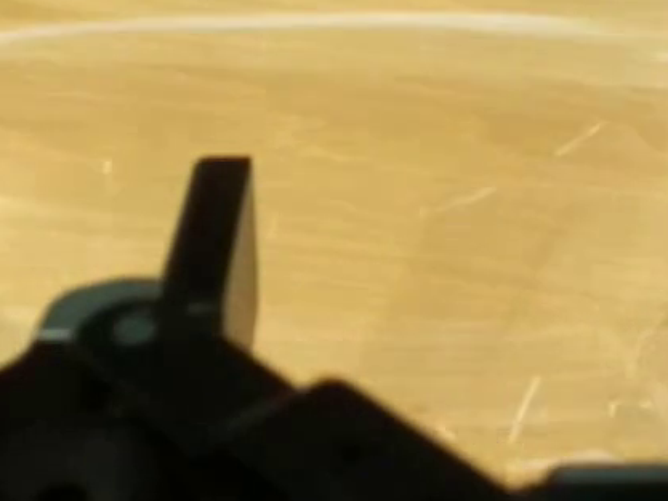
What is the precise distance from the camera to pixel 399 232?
408mm

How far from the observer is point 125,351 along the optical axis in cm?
10.7

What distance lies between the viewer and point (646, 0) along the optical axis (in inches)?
14.96

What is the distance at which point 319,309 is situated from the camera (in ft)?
1.369

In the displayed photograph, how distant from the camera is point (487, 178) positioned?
15.79 inches

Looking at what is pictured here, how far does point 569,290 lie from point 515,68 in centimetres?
8.2

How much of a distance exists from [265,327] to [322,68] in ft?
0.312

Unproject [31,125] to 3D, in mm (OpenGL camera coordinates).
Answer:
(-102, 43, -400)

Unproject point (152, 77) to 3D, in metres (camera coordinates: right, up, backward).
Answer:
(-0.060, 0.058, -0.394)

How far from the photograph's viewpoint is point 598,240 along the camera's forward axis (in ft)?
1.334

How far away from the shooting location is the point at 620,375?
16.58 inches

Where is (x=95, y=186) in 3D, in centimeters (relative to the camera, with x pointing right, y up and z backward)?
(-8.1, 2.2, -40.6)

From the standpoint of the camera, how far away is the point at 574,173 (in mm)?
399

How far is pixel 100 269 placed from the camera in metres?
0.415
